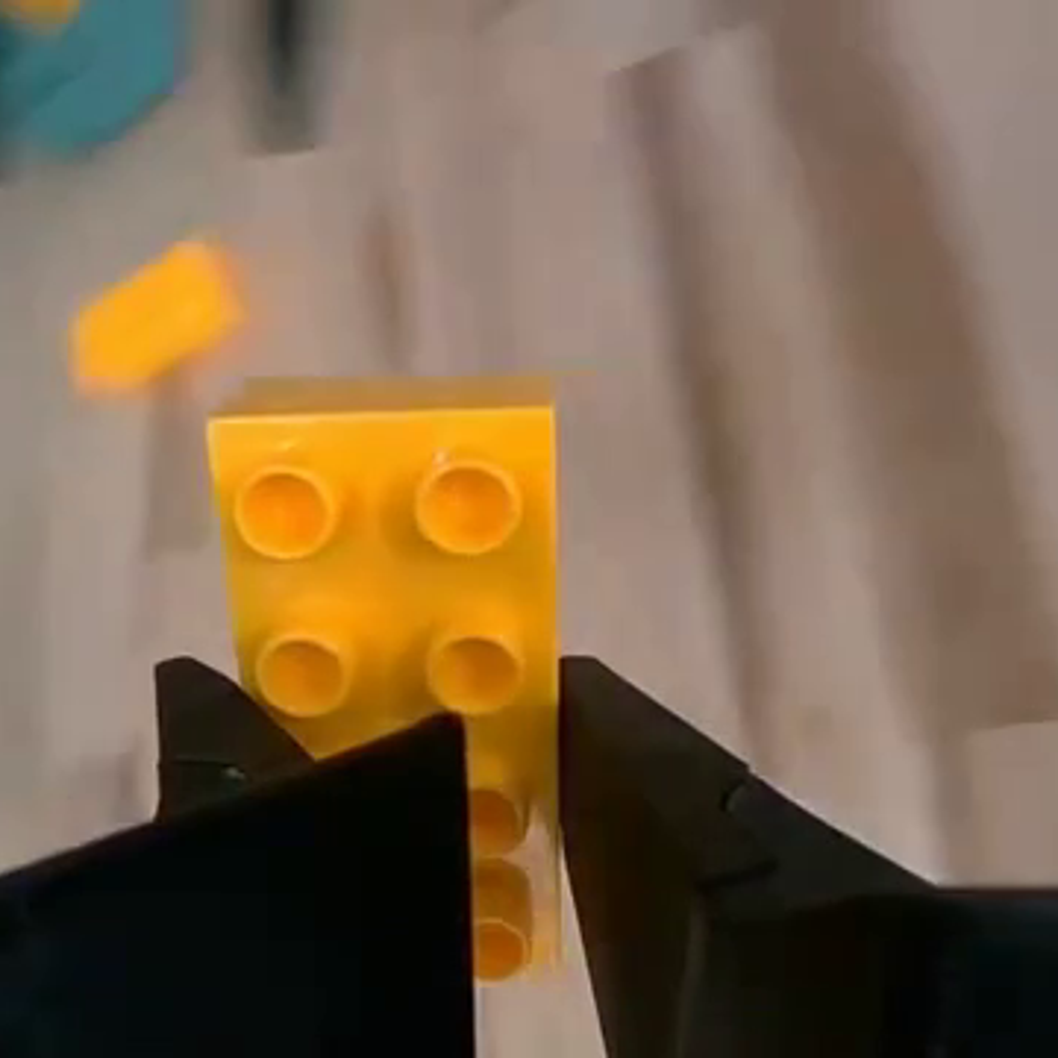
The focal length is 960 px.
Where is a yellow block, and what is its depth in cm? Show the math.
Position in the image: (166, 312)
Edges: (74, 362), (228, 276)
Size in the image = √((228 - 74)² + (362 - 276)²) = 176 px
True size ≈ 6.9 cm
Distance from the camera = focal length × true size / size in the image = 960 × 6.9 / 176 = 37.6 cm
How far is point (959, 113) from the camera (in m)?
0.278
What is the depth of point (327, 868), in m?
0.061
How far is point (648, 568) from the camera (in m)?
0.294
